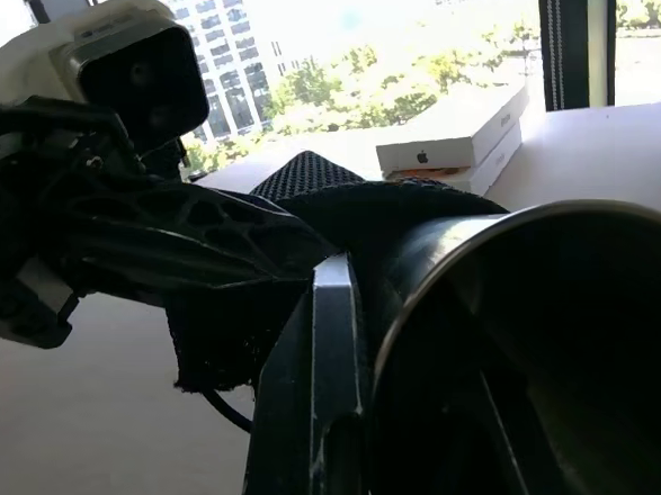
- Which is at a greater distance from the camera, the spot at pixel (x=112, y=86) or the spot at pixel (x=153, y=199)?
- the spot at pixel (x=112, y=86)
- So which is further, the spot at pixel (x=61, y=60) or the spot at pixel (x=51, y=185)?
- the spot at pixel (x=61, y=60)
- Check: the spot at pixel (x=114, y=225) nearer than 2 inches to camera? (Y/N)
- N
- Say how far the spot at pixel (x=112, y=86) is from the spot at pixel (x=51, y=185).
- 1.9 inches
- What is the depth value of the spot at pixel (x=17, y=321)?
- 4.3 inches
- So how far away from us is the spot at pixel (x=212, y=263) in this picture?
- 3.7 inches
- The spot at pixel (x=212, y=263) is how far from the spot at pixel (x=114, y=225)?
- 1.0 inches
